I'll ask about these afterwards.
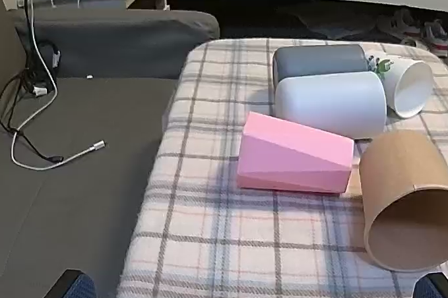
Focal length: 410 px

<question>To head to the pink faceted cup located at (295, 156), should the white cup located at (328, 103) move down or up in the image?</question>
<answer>down</answer>
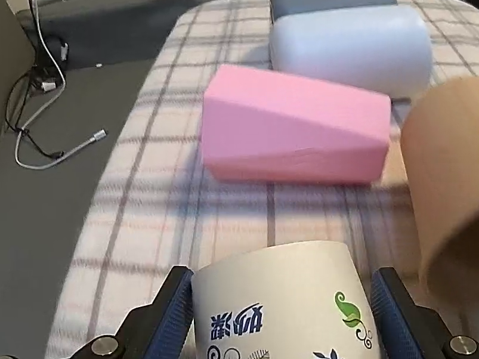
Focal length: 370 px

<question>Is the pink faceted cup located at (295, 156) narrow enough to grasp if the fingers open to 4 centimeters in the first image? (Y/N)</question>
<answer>N</answer>
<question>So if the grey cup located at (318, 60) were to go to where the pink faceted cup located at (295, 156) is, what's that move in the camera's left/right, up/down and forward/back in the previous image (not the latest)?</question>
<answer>3.7 centimeters left, 10.7 centimeters down, 10.0 centimeters back</answer>
